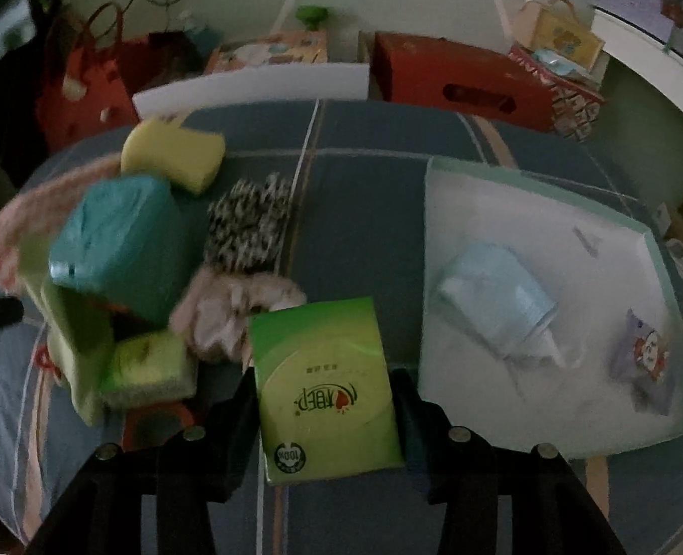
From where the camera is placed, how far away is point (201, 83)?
38.0cm

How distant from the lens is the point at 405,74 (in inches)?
16.57

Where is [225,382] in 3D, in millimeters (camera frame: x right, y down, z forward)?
(-71, 64, 172)

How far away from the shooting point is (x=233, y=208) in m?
0.211

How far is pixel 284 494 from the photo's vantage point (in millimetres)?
137

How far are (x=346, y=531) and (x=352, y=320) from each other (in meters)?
0.123

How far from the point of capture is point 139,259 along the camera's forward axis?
5.53 inches

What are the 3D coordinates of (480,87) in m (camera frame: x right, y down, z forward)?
(0.246, -0.332, 0.426)

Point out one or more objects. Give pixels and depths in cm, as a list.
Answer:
- pale tray (428,261): 21.7 cm

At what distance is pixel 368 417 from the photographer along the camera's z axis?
9.2 cm

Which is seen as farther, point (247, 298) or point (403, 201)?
point (403, 201)

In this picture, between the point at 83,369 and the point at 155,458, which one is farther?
the point at 83,369

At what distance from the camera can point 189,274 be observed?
0.669ft

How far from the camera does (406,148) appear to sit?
0.306 m

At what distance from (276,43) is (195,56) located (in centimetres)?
22.8

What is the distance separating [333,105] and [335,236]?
0.236 meters

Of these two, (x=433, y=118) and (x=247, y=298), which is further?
(x=433, y=118)

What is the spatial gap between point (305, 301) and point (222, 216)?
8.8cm
